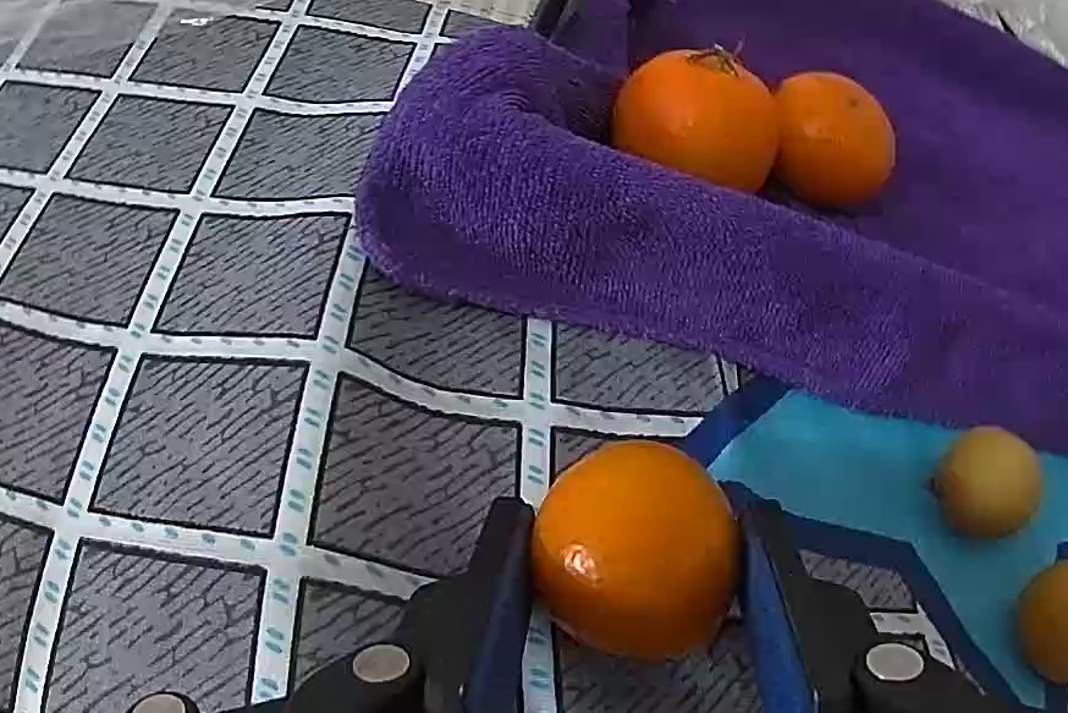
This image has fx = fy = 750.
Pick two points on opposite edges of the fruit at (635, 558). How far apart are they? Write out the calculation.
True size ≈ 3.4 cm
Opposite edges: (635, 440), (635, 656)
Size in pixels = 656 − 440 = 216 px
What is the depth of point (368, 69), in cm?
19.3
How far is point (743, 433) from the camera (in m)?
0.154
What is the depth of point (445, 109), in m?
0.140
